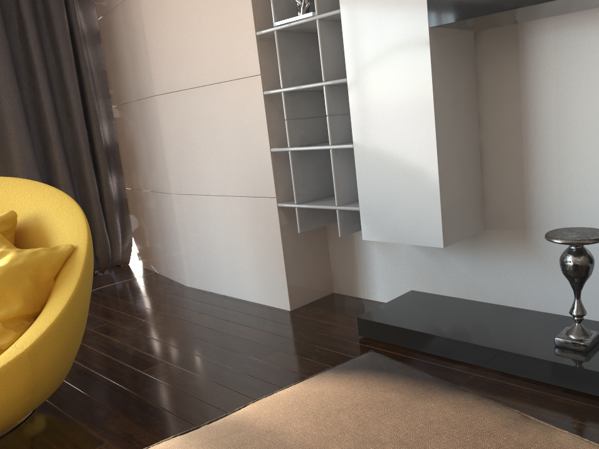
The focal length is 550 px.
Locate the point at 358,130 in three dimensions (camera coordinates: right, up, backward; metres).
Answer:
(0.29, 0.46, -2.68)

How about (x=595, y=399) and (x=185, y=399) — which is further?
(x=185, y=399)

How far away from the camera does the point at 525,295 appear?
103 inches

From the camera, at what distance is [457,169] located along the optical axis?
2.50 m

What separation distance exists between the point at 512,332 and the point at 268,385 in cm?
111

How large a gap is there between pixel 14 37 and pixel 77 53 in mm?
432

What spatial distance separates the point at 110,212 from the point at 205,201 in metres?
1.46

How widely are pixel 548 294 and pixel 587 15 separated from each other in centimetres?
125

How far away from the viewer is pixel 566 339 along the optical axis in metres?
2.14

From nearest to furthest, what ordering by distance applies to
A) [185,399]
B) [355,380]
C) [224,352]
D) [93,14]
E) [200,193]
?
1. [355,380]
2. [185,399]
3. [224,352]
4. [200,193]
5. [93,14]

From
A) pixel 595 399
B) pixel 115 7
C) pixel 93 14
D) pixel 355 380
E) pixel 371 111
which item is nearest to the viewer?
pixel 355 380

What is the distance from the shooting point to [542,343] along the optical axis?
2231mm

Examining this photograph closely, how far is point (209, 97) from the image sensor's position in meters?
3.53

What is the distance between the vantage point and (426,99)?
236cm

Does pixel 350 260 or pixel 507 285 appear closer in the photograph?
pixel 507 285

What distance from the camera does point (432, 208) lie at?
2.46 meters

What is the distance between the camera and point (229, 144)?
347cm

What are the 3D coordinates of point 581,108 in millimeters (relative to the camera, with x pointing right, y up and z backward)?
(1199, 497, -2244)

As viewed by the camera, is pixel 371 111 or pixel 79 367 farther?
pixel 79 367

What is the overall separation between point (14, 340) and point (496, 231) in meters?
2.13

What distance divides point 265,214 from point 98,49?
2.42 m

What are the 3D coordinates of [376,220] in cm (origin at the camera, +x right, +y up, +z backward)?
(38, 2, -272)

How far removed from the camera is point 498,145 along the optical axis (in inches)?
101
